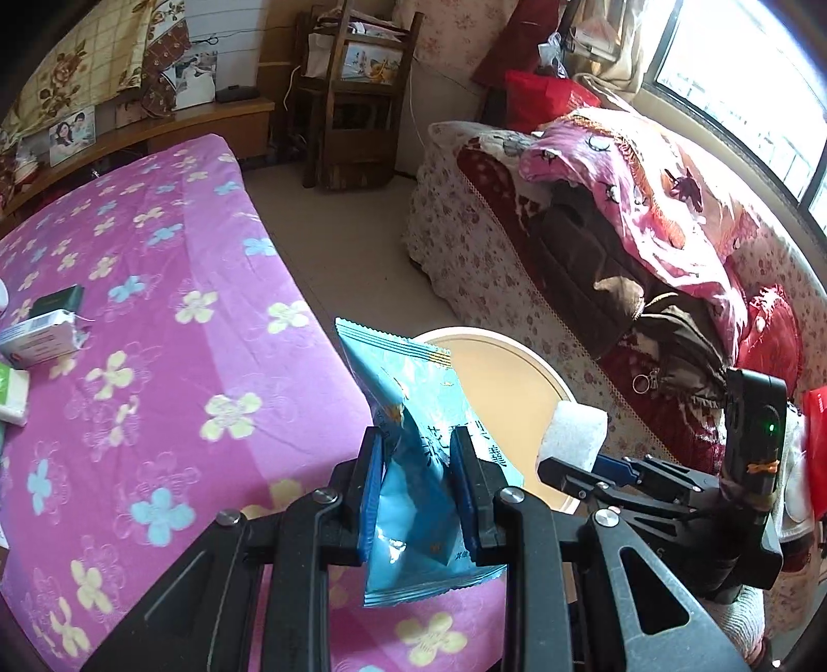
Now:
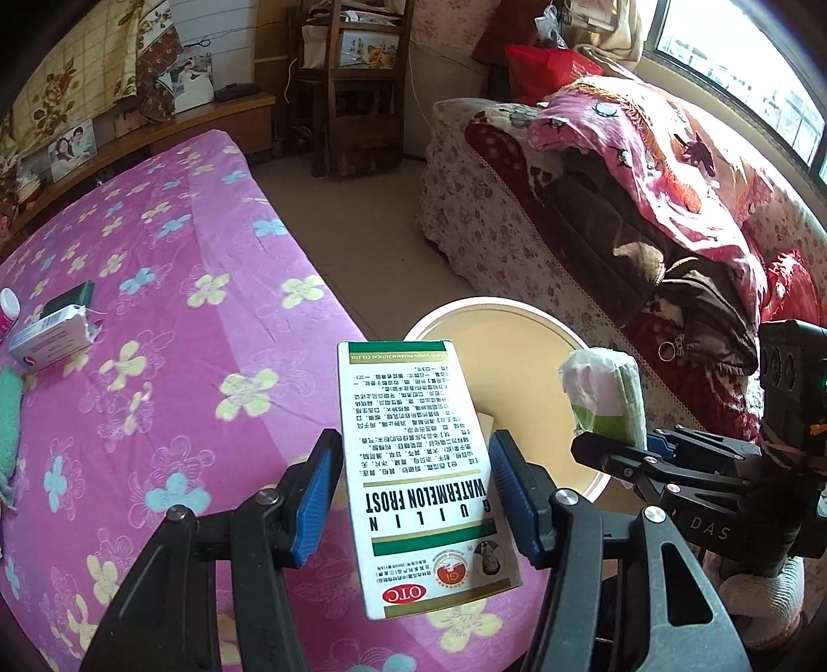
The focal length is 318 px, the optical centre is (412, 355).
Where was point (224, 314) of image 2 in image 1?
[210, 333]
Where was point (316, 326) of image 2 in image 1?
[299, 354]
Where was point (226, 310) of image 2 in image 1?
[212, 330]
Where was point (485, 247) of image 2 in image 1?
[468, 272]
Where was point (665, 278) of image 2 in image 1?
[644, 312]
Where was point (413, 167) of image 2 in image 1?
[404, 185]
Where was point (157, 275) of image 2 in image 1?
[146, 285]
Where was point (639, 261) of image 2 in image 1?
[618, 296]
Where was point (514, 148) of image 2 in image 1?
[504, 176]
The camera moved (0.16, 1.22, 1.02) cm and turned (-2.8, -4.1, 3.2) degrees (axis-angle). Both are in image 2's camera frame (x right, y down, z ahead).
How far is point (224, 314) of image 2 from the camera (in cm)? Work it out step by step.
Match in image 1: (210, 333)
Lens distortion: too large to triangulate
Depth by eye ≈ 20.4 cm
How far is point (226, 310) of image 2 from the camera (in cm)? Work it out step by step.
Match in image 1: (212, 330)
Lens distortion: too large to triangulate
Depth by eye ≈ 20.5 cm
